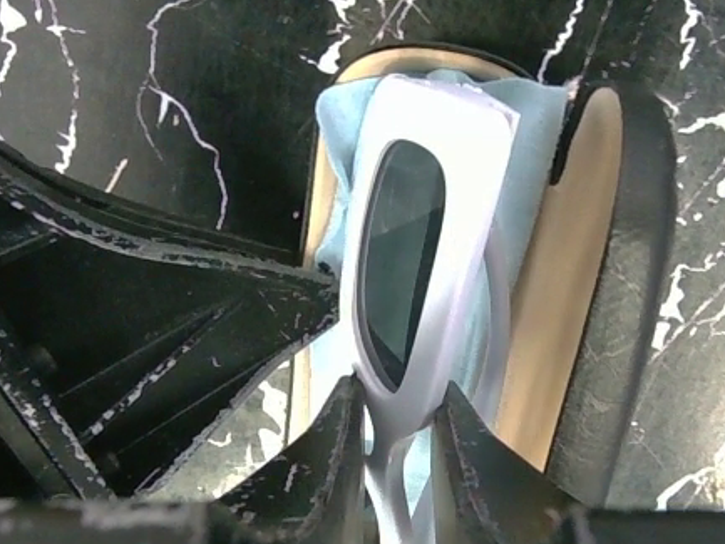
Measured against the claw, the light-blue cloth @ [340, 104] lies left.
The camera is separated from the light-blue cloth by 0.152 meters.
